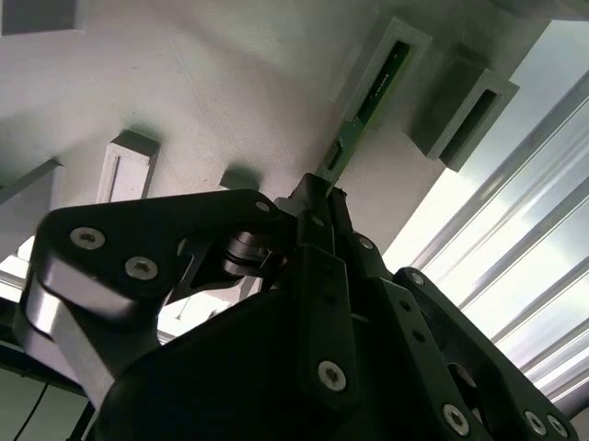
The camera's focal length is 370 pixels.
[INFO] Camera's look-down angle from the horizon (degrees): 57°
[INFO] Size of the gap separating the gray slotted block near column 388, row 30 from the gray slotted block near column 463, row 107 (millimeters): 20mm
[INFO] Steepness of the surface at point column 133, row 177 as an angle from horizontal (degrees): 8°
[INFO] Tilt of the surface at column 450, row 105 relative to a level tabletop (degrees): 85°
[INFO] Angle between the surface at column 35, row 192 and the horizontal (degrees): 86°
